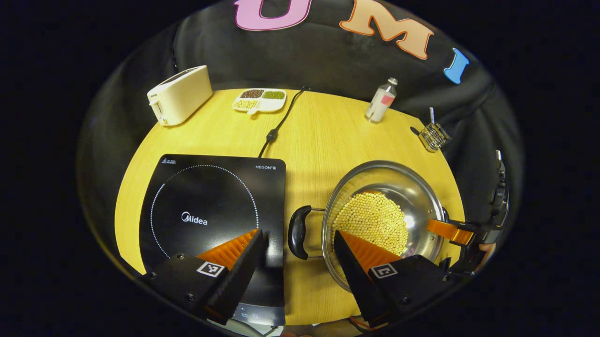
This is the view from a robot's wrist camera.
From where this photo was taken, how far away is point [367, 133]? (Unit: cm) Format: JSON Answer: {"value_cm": 40.0}
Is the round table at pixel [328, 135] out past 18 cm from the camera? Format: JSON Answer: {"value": true}
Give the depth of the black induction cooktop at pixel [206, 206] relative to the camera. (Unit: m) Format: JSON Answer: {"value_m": 0.178}
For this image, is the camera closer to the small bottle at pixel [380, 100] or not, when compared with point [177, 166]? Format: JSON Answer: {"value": false}
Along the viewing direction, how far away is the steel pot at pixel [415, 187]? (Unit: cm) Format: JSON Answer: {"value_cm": 23.3}
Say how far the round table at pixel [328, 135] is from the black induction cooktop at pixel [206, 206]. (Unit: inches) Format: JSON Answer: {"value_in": 12.7}
